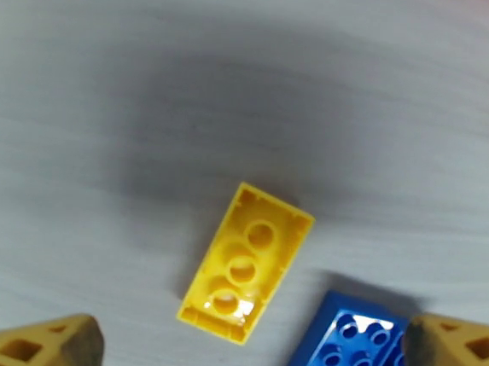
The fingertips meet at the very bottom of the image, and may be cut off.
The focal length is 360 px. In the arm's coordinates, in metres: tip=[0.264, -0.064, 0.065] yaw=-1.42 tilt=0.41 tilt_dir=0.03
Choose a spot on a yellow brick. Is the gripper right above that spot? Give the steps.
Yellow brick: at (245, 262)
Where the gripper would land: (244, 283)
Error right in the image ≈ 0.001 m
Error up in the image ≈ 0.009 m
Image right, in the arm's axes = (cos(yaw), sin(yaw)) = (cos(-1.42), sin(-1.42)) = (0.150, -0.989)
Image up, in the arm's axes = (-sin(yaw), cos(yaw)) = (0.989, 0.150)
Move = error right × image right + error up × image up = 0.001 × (0.150, -0.989) + 0.009 × (0.989, 0.150) = (0.009, 0.000) m
Target = tip + move = (0.264, -0.064) + (0.009, 0.000) = (0.273, -0.064) m
Length of the move = √(0.009² + 0.000²) = 0.009 m
Lined up (within 0.02 m)? 0.009 < 0.02, so yes
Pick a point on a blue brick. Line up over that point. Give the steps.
Blue brick: at (344, 364)
Where the gripper would land: (244, 283)
Error right in the image ≈ 0.045 m
Error up in the image ≈ -0.042 m
Image right, in the arm's axes = (cos(yaw), sin(yaw)) = (cos(-1.42), sin(-1.42)) = (0.150, -0.989)
Image up, in the arm's axes = (-sin(yaw), cos(yaw)) = (0.989, 0.150)
Move = error right × image right + error up × image up = 0.045 × (0.150, -0.989) + (-0.042) × (0.989, 0.150) = (-0.035, -0.051) m
Target = tip + move = (0.264, -0.064) + (-0.035, -0.051) = (0.229, -0.115) m
Length of the move = √((-0.035)² + (-0.051)²) = 0.062 m
Lined up already (within 0.02 m)? 0.062 ≥ 0.02, so no
